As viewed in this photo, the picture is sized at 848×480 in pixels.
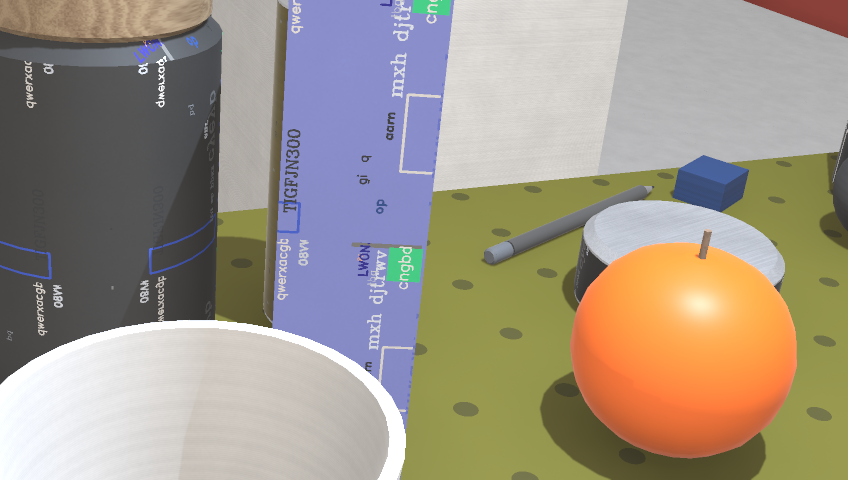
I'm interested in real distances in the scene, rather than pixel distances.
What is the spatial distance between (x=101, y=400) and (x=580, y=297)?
288 mm

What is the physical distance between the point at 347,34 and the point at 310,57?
11mm

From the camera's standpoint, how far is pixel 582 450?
405 mm

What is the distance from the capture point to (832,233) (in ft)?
1.971

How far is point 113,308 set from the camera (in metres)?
0.349

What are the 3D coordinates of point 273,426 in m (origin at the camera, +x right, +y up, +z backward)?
(-0.032, -0.040, -0.248)

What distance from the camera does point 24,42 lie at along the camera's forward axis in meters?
0.316

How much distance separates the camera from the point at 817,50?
4.083 m

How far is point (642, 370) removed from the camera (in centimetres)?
37.3

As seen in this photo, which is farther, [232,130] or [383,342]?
[232,130]

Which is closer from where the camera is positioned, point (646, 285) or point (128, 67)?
point (128, 67)

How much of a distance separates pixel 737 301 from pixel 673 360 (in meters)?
0.029

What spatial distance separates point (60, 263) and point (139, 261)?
2.2 centimetres

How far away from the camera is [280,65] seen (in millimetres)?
412

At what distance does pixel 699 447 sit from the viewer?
0.383m

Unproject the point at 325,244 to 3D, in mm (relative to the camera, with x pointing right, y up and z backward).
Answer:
(-25, -1, -301)

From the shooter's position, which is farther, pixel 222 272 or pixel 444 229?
pixel 444 229
